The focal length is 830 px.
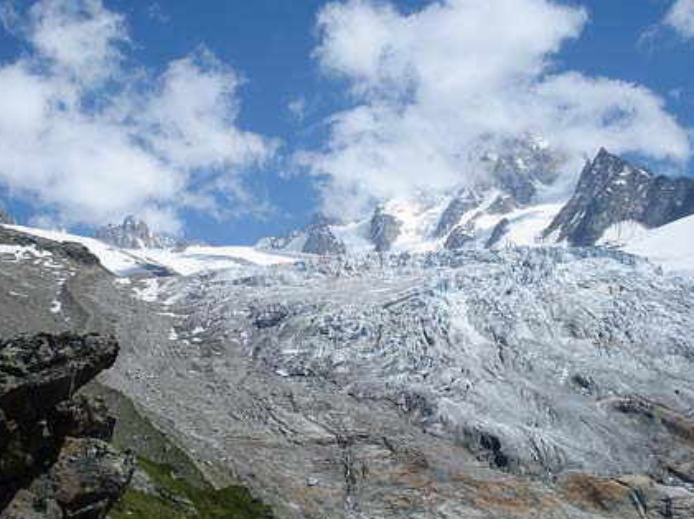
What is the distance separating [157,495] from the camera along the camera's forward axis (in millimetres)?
49000

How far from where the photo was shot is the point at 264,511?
63546 millimetres

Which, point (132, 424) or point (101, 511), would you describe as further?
point (132, 424)

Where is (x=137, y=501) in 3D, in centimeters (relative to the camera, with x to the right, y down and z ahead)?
(-1043, 1208, 4044)

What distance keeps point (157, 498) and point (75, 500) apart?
31.4 meters

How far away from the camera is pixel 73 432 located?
1940 cm

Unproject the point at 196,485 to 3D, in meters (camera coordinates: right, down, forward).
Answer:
(-12.23, 18.41, 66.42)

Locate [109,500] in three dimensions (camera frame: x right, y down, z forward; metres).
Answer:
(-5.39, 5.47, 18.39)

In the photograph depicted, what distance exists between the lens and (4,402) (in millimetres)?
16305

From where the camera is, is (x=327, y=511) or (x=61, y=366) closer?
(x=61, y=366)

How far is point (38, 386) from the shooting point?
55.7 feet

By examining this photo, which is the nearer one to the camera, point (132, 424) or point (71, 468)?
point (71, 468)

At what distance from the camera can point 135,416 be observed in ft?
256

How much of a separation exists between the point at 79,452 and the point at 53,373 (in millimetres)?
2377

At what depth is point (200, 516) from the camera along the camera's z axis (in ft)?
167

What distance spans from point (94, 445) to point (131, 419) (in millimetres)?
60896

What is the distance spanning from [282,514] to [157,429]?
1478cm

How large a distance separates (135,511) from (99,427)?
59.8 feet

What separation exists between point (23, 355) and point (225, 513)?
42871 mm

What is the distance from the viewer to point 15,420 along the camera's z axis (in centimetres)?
1662

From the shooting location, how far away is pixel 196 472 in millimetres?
70573
